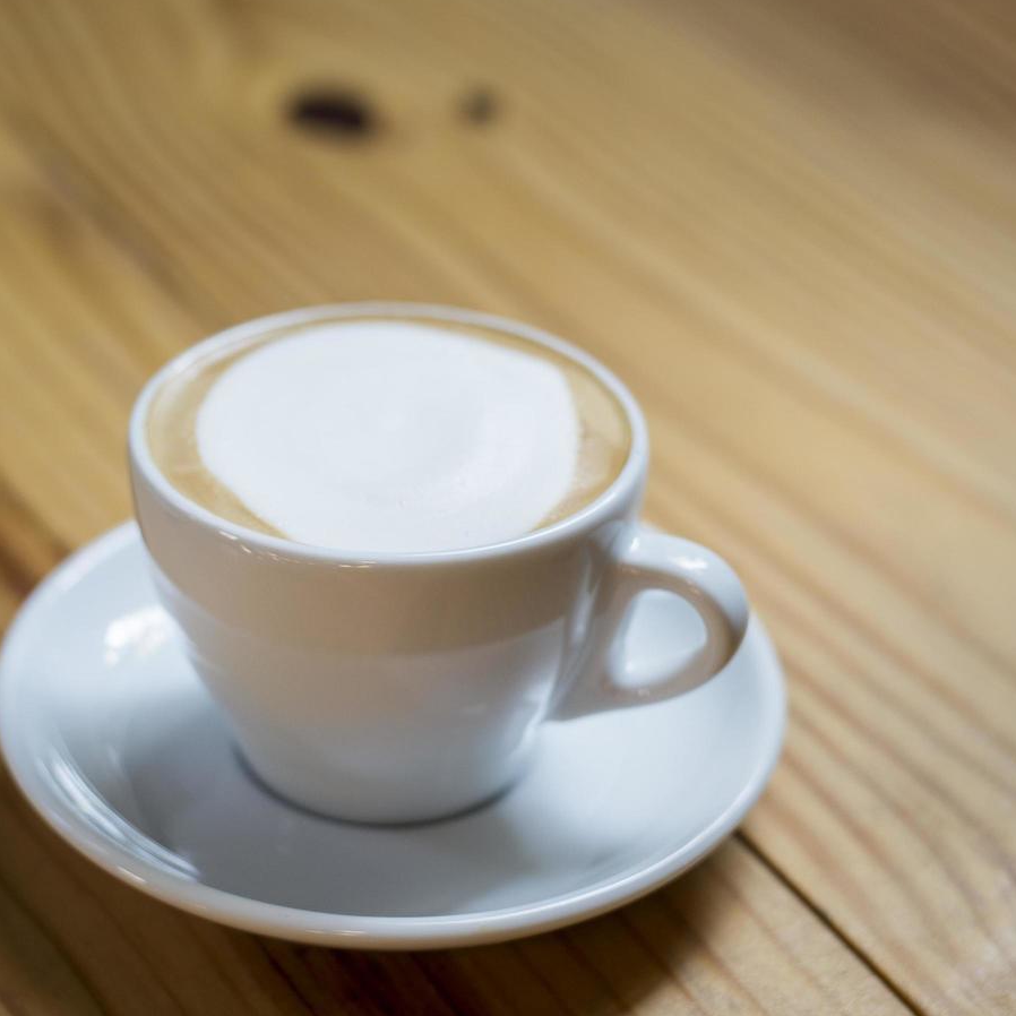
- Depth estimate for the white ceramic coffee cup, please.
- 38.3 centimeters
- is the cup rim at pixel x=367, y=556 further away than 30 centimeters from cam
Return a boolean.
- true
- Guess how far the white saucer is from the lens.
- 40.7 centimeters
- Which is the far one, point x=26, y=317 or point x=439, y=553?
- point x=26, y=317
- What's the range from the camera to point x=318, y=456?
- 40.4 centimeters
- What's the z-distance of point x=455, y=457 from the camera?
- 40.6 centimeters
